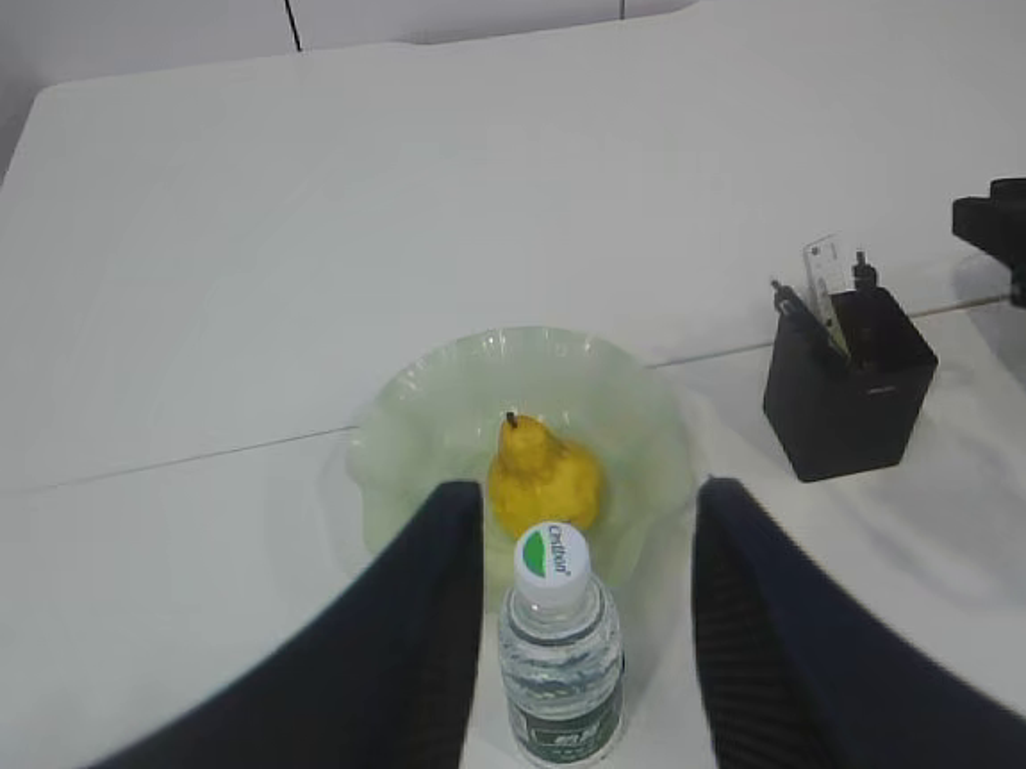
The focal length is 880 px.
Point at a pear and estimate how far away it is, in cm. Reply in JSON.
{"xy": [545, 480], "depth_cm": 52.4}
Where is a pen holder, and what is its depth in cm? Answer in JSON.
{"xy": [852, 391], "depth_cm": 53.1}
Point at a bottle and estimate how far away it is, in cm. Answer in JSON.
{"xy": [562, 664], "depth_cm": 38.2}
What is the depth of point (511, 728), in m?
0.481
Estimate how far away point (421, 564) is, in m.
0.093
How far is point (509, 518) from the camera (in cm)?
53.7
